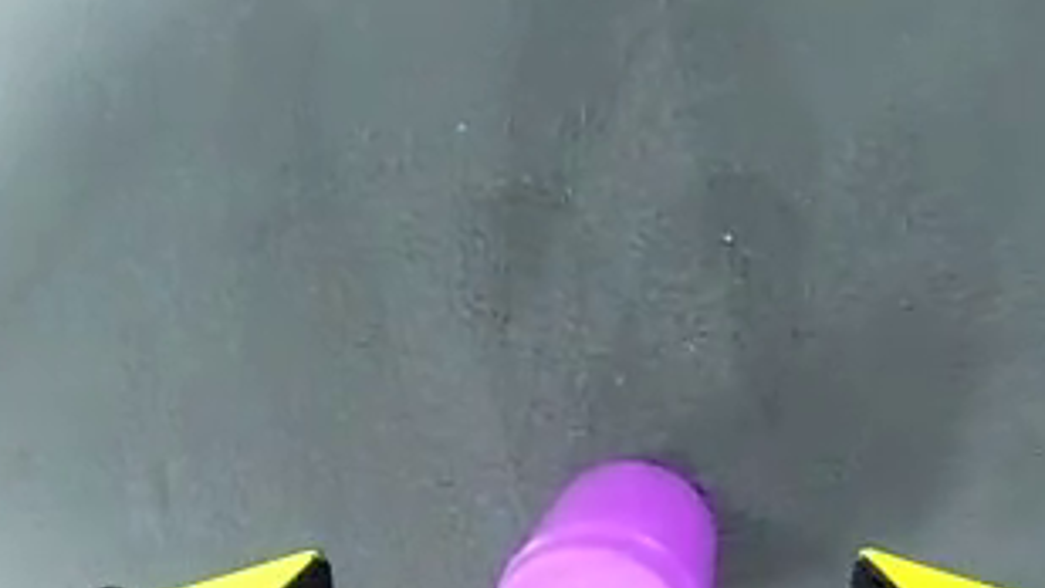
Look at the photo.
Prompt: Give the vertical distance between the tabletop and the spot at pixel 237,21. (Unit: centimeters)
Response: 0.0 cm.

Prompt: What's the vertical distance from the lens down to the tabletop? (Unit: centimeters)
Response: 14.5 cm.

